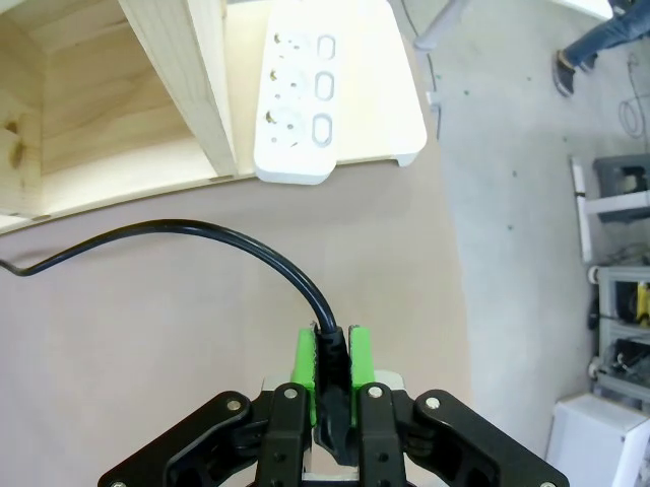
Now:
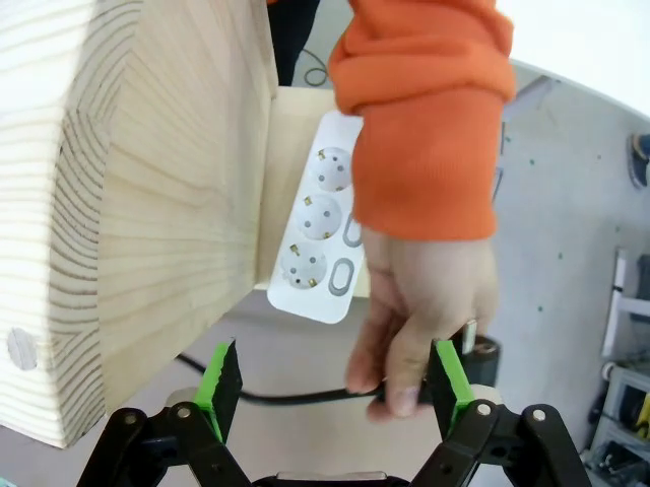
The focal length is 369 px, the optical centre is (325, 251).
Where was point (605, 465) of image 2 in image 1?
[619, 364]
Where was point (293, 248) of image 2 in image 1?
[268, 118]
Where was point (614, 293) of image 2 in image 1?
[579, 199]
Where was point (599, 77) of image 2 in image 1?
out of view
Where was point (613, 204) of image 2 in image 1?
[554, 117]
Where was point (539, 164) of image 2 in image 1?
[473, 94]
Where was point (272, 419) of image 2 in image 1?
[285, 330]
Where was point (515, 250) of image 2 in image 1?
[471, 177]
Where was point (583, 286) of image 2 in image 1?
[546, 198]
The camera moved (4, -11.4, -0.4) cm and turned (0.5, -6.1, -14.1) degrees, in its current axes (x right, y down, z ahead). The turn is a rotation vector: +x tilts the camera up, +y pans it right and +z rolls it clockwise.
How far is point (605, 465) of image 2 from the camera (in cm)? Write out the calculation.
In image 1: (619, 364)
Lens distortion: too large to triangulate
Depth: about 114.6 cm
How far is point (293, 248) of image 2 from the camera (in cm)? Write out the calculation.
In image 1: (268, 118)
Lens distortion: too large to triangulate
Depth: about 31.1 cm
